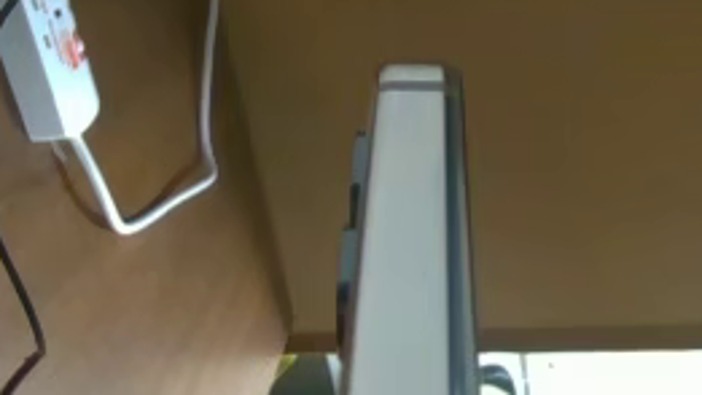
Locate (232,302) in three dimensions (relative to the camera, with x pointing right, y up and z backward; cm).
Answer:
(-11.5, -10.4, -87.3)

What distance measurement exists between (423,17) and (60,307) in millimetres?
483

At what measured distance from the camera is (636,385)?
271.9 centimetres

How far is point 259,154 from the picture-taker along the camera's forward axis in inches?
38.92

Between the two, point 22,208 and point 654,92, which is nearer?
point 22,208

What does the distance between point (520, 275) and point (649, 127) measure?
0.223 metres

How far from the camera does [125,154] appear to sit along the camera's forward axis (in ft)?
2.222

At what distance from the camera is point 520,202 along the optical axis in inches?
37.34

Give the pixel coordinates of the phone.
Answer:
(410, 347)

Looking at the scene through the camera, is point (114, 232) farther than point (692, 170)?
No

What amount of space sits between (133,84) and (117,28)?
4.4cm

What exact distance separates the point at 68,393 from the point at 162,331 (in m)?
0.153

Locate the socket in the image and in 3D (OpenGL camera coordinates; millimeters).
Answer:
[60, 76], at (-174, 73, -548)

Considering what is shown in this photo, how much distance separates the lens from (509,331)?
1018 mm

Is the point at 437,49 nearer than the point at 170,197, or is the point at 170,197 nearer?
the point at 170,197

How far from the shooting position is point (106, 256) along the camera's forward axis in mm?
633

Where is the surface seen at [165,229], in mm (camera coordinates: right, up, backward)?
(-152, -28, -738)

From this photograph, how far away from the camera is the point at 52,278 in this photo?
1.831 ft

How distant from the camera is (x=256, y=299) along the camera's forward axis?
37.40 inches
